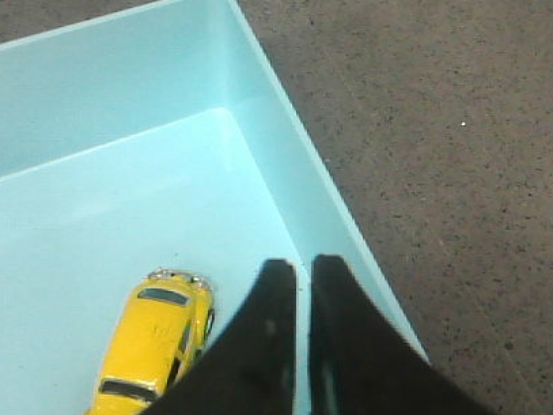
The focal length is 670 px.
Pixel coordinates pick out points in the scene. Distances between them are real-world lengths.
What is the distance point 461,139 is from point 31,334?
0.290 metres

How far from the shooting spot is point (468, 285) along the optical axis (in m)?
0.398

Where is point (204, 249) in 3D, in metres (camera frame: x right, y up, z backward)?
(-0.043, -0.025, -0.404)

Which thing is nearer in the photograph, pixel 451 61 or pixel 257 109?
pixel 257 109

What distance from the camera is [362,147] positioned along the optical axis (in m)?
0.445

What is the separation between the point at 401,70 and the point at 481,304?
18.0cm

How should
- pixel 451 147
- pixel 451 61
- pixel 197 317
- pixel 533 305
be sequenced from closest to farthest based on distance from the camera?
pixel 197 317
pixel 533 305
pixel 451 147
pixel 451 61

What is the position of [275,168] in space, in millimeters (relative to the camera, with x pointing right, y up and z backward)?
(-1, 23, -398)

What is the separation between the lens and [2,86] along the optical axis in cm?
37.0

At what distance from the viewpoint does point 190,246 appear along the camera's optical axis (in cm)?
40.5

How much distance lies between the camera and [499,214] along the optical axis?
421 mm

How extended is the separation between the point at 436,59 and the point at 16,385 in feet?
1.129

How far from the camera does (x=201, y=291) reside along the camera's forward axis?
371mm

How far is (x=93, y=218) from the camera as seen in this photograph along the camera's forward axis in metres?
0.414

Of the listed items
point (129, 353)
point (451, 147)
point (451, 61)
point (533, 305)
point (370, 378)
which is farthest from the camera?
point (451, 61)

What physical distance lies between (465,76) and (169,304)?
0.270 meters

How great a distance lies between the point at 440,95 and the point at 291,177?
15.9 cm

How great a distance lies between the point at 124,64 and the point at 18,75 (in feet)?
0.188

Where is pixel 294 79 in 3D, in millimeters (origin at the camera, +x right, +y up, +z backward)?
(13, 92, -474)

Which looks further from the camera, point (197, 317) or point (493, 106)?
point (493, 106)

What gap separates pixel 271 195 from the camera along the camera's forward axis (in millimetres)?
422

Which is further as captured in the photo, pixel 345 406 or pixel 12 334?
pixel 12 334

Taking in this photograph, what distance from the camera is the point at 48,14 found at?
19.86 inches
